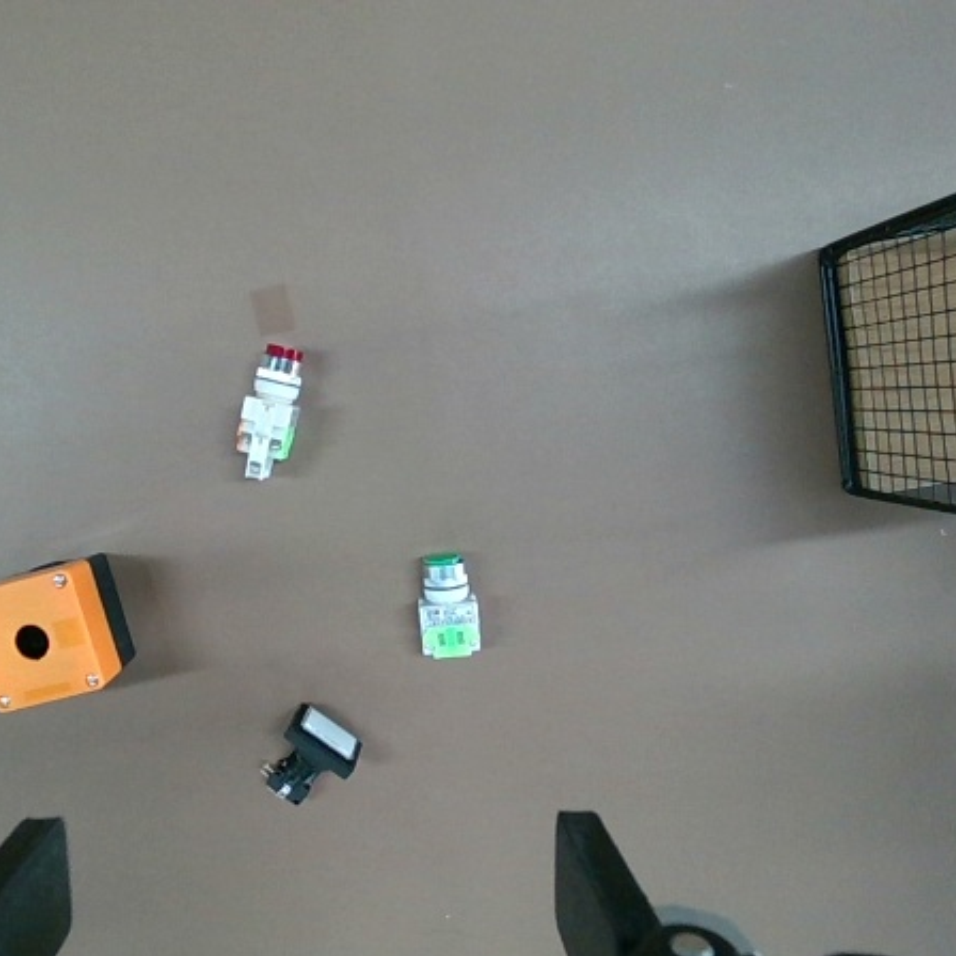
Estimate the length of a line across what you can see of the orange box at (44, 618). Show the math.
Real span: about 7.9 cm
Opposite edges: (31, 572), (68, 697)
Apparent span = sqrt((68 - 31)^2 + (697 - 572)^2) = 130 px
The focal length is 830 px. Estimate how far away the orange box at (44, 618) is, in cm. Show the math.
Distance = focal length * real span / apparent span = 830 * 7.9 / 130 = 50.4 cm
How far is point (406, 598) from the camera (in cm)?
55.3
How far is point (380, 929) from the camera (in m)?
0.588
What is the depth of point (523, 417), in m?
0.534
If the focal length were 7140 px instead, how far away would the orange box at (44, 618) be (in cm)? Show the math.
Distance = focal length * real span / apparent span = 7140 * 7.9 / 130 = 433.9 cm
